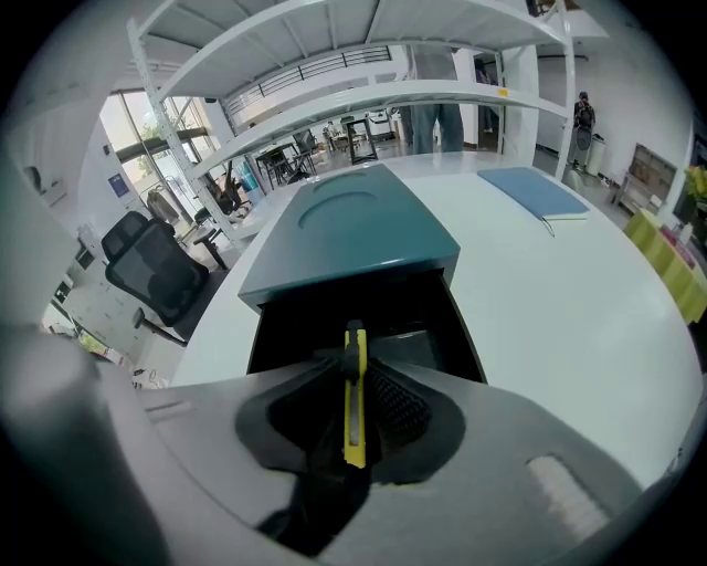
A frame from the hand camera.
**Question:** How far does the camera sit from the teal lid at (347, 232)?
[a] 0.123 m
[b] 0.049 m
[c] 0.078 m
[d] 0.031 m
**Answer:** a

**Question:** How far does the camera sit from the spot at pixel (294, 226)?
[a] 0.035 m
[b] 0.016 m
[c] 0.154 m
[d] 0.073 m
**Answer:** c

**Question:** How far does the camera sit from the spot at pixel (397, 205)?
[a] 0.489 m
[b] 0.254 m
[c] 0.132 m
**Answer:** c

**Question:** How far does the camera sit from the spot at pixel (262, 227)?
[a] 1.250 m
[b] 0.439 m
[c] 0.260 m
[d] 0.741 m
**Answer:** d

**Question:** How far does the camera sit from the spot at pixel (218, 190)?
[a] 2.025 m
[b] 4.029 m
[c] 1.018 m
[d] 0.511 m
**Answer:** a

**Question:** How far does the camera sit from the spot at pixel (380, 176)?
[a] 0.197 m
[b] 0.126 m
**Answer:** a

